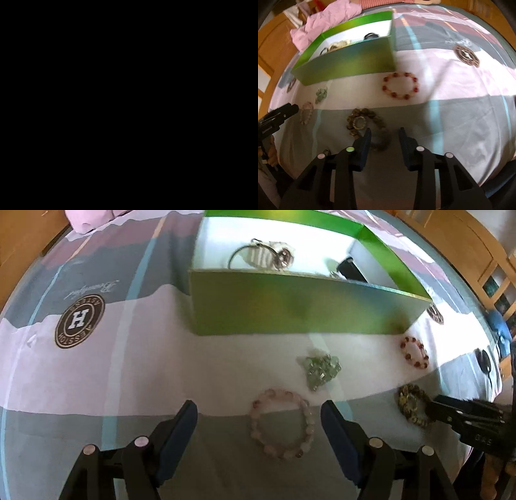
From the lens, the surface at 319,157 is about 6.1 cm away.
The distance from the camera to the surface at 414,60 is 17.9 cm.
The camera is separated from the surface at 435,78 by 15.3 cm.
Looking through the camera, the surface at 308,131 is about 15.9 cm away.
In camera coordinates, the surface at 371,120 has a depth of 14.4 cm.
